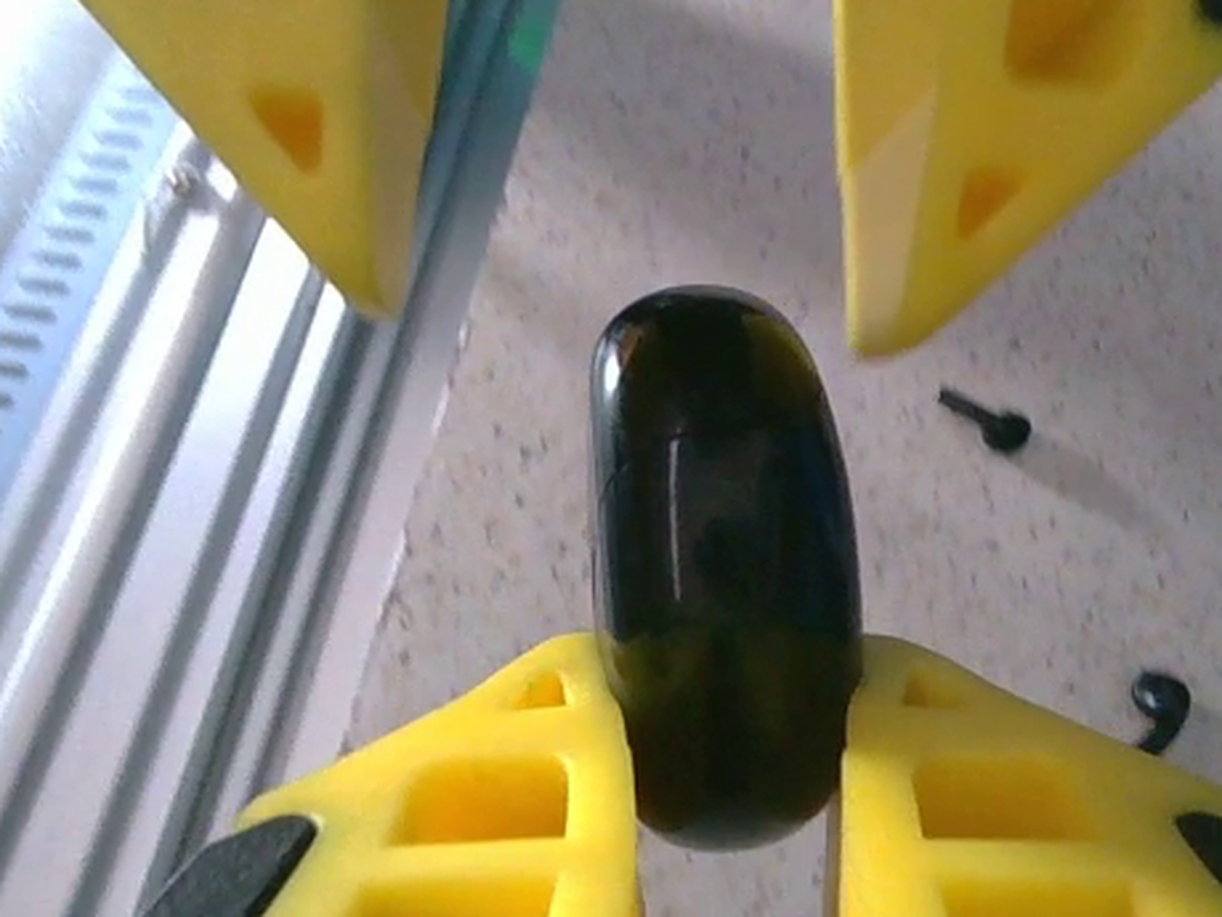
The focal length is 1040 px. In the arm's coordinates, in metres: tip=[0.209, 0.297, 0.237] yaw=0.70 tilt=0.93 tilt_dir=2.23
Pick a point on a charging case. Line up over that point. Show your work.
Charging case: at (723, 562)
Where the gripper would land: (739, 702)
Offset right in the image ≈ -0.003 m
Offset up in the image ≈ 0.008 m
Image right, in the arm's axes = (cos(yaw), sin(yaw)) = (cos(0.70), sin(0.70)) = (0.765, 0.644)
Image up, in the arm's axes = (-sin(yaw), cos(yaw)) = (-0.644, 0.765)
Move = offset right × image right + offset up × image up = -0.003 × (0.765, 0.644) + 0.008 × (-0.644, 0.765) = (-0.007, 0.004) m
New position = tip + move = (0.209, 0.297) + (-0.007, 0.004) = (0.202, 0.301) m
Length of the move = √((-0.007)² + 0.004²) = 0.008 m
Lined up already (within 0.02 m)? 0.008 < 0.02, so yes
